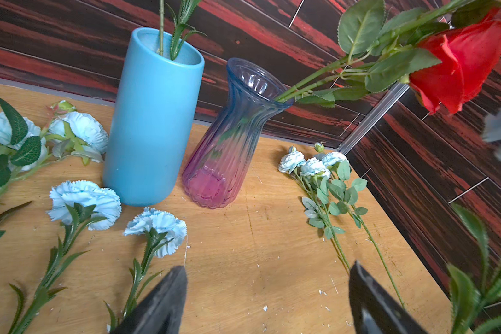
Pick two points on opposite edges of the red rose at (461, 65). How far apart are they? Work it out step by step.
Physical size ≈ 5.2 cm
Edges: (446, 30), (475, 96)
Apparent size = √((475 − 446)² + (96 − 30)²) = 72 px
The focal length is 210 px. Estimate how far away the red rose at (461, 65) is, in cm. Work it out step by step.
Depth = focal length × physical size ÷ apparent size = 210 × 5.2 ÷ 72 = 15.2 cm
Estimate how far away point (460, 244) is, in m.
0.58
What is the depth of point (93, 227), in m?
0.26
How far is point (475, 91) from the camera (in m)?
0.16
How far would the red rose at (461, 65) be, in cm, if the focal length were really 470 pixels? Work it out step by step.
Depth = focal length × physical size ÷ apparent size = 470 × 5.2 ÷ 72 = 33.9 cm
